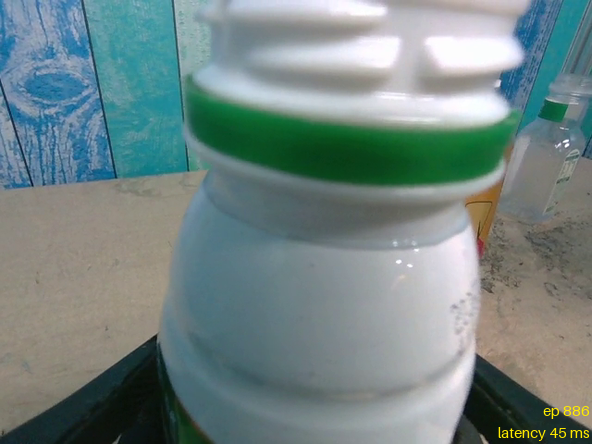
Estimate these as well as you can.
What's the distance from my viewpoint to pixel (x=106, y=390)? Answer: It's roughly 6.1 centimetres from the lens.
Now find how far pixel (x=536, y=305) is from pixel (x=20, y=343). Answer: The distance is about 38.6 centimetres.
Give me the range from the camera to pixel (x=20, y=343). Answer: I'd say 23.5 centimetres.
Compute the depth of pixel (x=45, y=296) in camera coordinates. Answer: Around 27.3 centimetres.
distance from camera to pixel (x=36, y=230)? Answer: Roughly 35.0 centimetres from the viewpoint.
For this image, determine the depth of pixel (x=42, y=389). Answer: Around 20.8 centimetres.
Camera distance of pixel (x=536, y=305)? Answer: Roughly 29.7 centimetres.
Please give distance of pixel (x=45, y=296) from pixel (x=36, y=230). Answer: approx 11.1 centimetres
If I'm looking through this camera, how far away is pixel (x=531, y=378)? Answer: It's roughly 23.4 centimetres from the lens.
